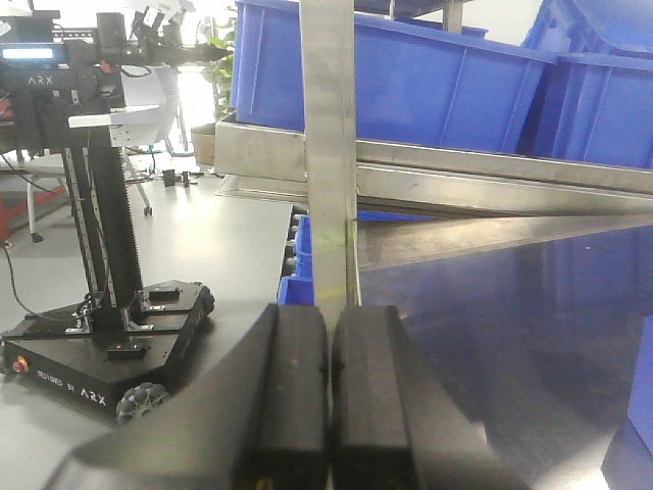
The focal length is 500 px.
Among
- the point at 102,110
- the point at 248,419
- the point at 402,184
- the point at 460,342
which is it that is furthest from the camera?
the point at 102,110

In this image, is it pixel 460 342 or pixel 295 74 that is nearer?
pixel 460 342

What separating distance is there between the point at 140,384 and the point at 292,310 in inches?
55.47

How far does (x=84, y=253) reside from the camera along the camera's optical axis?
4.926 feet

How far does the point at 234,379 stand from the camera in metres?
0.08

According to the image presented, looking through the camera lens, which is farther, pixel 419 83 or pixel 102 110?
pixel 102 110

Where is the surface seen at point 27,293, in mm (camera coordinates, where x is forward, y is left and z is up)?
(2162, 1215, -301)

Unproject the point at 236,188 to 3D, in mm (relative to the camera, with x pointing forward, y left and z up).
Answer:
(729, 112, 50)

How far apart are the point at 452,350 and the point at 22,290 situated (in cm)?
228.2

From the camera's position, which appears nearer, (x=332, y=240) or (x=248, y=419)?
(x=248, y=419)

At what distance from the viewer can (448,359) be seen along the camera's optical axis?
36.1 centimetres

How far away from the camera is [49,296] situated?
6.948 ft

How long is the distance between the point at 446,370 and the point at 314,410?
0.966 ft

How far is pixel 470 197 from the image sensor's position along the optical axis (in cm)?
68.1

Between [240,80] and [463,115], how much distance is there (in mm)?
334

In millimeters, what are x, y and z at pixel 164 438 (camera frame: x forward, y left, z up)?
(65, 19, -28)

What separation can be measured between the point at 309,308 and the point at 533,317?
0.36m

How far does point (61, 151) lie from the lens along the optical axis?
1369 mm

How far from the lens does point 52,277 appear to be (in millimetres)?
2304

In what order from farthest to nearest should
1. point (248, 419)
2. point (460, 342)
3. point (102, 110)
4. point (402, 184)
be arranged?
point (102, 110) > point (402, 184) > point (460, 342) > point (248, 419)

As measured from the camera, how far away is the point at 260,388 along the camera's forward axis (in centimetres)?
8.1

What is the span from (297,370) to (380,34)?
685 millimetres

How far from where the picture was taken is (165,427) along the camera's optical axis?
0.07m
